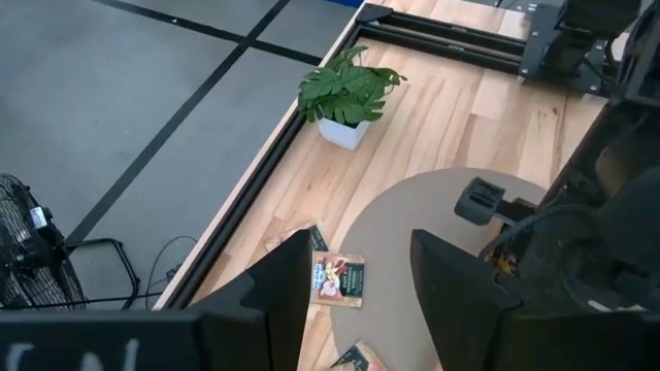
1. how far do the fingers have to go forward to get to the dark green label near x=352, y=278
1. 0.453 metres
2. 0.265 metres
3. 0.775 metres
2.
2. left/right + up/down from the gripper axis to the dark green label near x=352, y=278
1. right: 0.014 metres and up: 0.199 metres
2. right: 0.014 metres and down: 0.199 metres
2.
